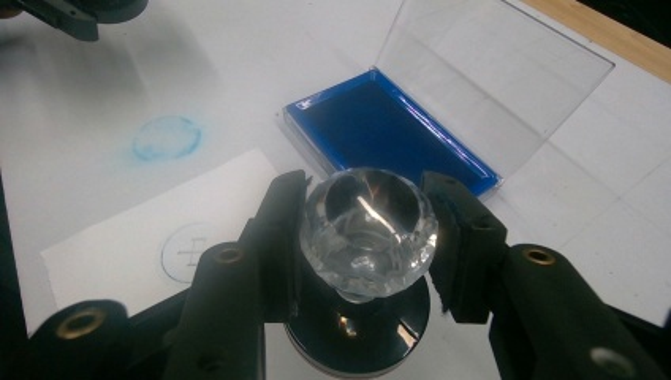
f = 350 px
**Is the measured width of the round blue imprint above 10 cm?**
no

**Holding the camera still, in which sideways direction must the round blue imprint be moved to be centred in the image?**
right

